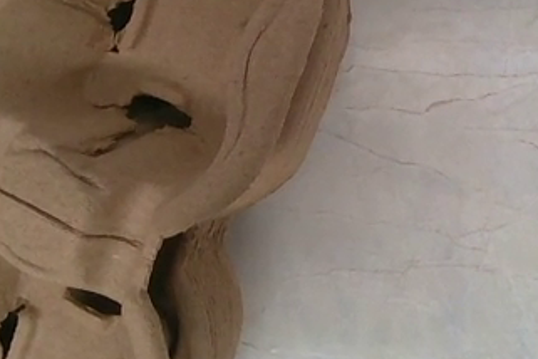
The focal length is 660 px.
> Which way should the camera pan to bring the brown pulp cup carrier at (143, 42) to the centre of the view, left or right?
left
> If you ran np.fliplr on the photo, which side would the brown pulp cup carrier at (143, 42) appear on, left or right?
right
